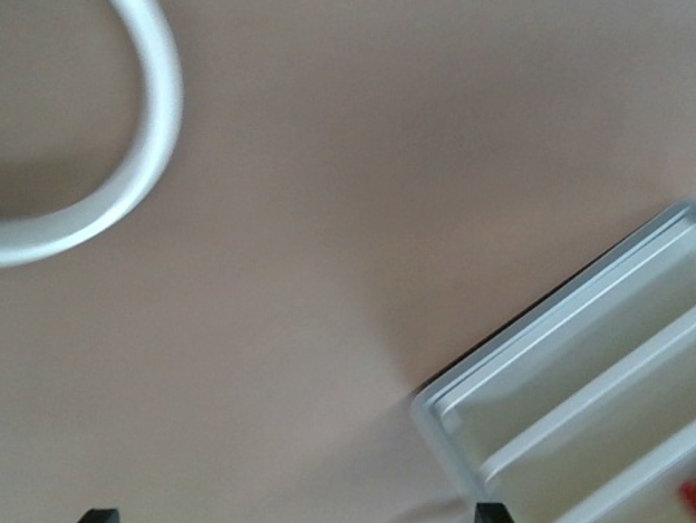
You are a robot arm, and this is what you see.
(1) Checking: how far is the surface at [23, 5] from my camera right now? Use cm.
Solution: Approximately 24.7 cm.
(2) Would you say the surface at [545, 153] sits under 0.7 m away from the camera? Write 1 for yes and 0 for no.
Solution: 1
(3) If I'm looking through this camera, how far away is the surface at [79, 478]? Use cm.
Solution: Approximately 41.3 cm.
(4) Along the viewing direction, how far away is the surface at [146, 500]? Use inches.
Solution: Approximately 17.8 in.
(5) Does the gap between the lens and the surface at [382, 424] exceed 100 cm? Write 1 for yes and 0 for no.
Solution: 0
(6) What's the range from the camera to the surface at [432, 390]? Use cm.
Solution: Approximately 48.9 cm.
